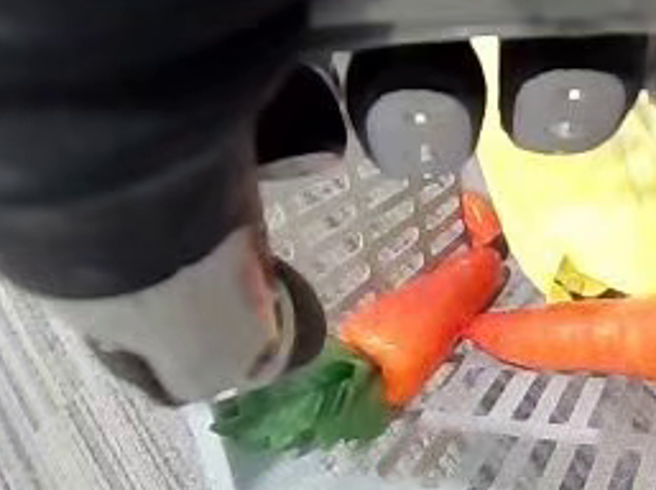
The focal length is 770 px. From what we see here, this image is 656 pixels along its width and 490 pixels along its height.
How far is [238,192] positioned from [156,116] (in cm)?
1.5

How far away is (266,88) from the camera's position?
7.1 cm

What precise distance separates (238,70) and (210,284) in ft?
0.089

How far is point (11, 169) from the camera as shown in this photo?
0.064m

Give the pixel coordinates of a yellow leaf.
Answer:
(652, 187)

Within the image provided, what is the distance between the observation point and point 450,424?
328 millimetres

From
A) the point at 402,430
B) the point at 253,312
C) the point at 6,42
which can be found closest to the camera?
the point at 6,42

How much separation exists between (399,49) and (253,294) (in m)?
0.034

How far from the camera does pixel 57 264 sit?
0.074 meters

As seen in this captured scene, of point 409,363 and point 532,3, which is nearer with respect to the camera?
point 532,3

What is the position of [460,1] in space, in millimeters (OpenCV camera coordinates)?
(13, -23, 71)

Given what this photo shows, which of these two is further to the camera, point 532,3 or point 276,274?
point 276,274

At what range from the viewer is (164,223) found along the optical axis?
2.87 inches

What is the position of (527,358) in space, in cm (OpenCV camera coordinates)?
(9.2, 5.2, 35.3)

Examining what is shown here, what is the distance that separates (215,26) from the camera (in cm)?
6.1

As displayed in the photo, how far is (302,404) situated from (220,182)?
0.249 meters

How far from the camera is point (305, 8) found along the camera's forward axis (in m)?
0.069

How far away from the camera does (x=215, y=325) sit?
0.090 metres
